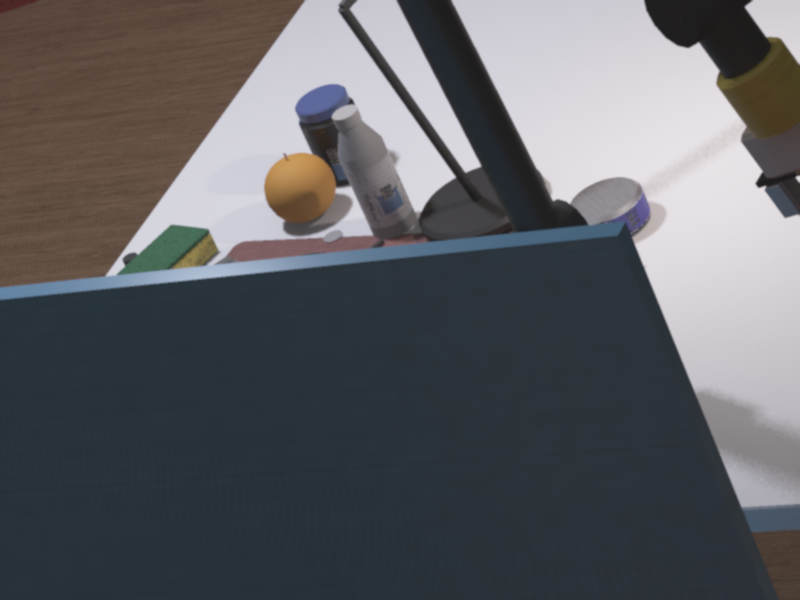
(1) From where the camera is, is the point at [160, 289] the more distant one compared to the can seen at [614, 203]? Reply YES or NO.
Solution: NO
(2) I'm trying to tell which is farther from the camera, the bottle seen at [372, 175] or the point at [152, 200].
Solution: point at [152, 200]
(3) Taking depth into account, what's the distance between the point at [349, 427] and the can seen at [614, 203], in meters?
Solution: 0.68
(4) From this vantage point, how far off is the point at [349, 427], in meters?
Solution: 3.07
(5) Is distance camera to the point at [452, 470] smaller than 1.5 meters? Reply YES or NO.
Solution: NO
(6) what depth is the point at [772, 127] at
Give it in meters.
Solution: 2.80
